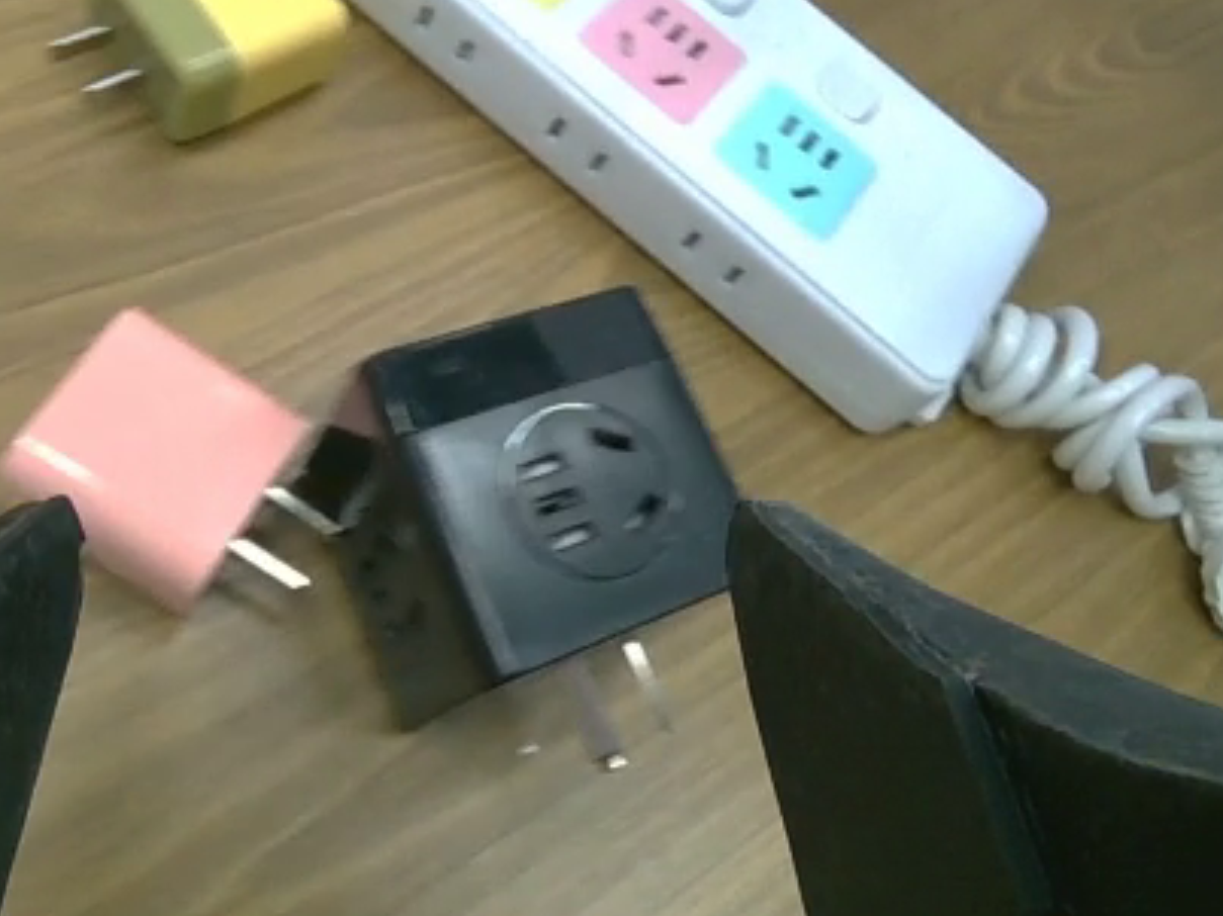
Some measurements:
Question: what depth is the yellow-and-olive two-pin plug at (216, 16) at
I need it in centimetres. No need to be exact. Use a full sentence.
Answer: The camera is separated from the yellow-and-olive two-pin plug at (216, 16) by 25 cm.

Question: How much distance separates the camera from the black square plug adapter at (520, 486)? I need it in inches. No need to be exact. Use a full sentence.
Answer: In camera coordinates, the black square plug adapter at (520, 486) has a depth of 8 in.

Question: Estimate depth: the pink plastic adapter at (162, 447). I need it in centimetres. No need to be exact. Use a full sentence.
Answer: From the lens, the pink plastic adapter at (162, 447) is about 21 cm away.

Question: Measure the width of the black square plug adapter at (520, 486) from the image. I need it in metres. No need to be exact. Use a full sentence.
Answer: To fit around the black square plug adapter at (520, 486), the fingers should spread 0.08 m.

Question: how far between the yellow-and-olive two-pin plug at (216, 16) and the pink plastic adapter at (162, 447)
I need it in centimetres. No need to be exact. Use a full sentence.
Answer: A string stretched from the yellow-and-olive two-pin plug at (216, 16) to the pink plastic adapter at (162, 447) would measure 10 cm.

